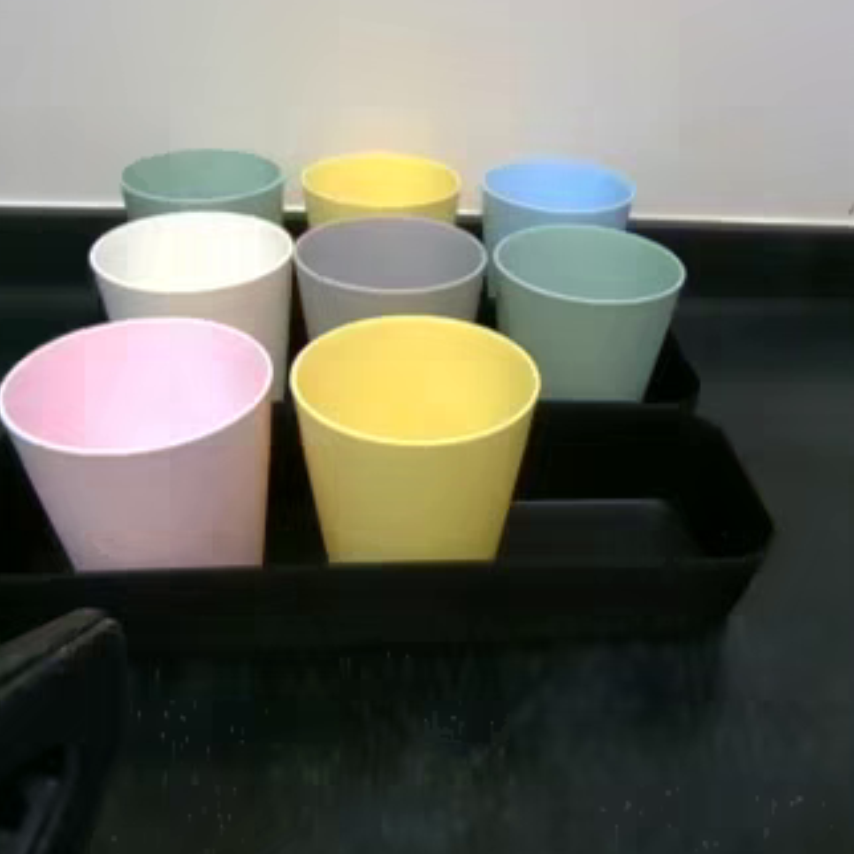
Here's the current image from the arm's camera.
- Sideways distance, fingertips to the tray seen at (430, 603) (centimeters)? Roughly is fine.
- Left: 3 cm.
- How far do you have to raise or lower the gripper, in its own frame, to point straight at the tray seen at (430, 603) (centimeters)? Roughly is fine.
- Down: 10 cm.
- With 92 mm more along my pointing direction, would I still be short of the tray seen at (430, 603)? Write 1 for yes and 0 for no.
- 1
